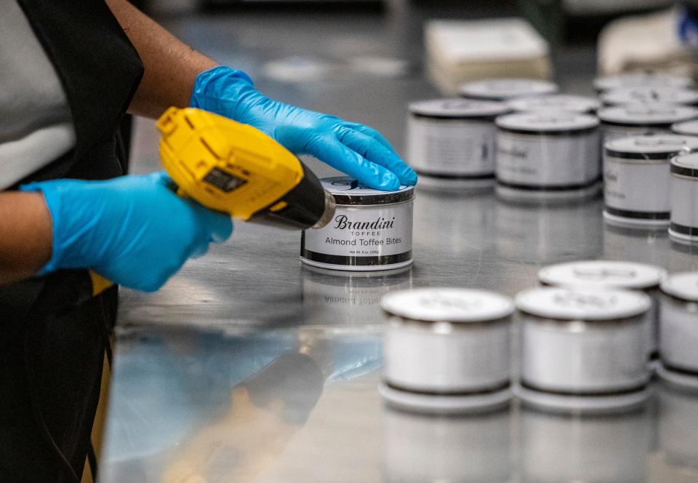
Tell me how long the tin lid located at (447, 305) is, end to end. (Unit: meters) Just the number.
0.10

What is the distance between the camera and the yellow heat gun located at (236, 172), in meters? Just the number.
1.33

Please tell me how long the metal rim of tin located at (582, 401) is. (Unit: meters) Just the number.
0.10

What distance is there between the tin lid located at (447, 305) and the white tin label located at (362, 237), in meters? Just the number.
0.34

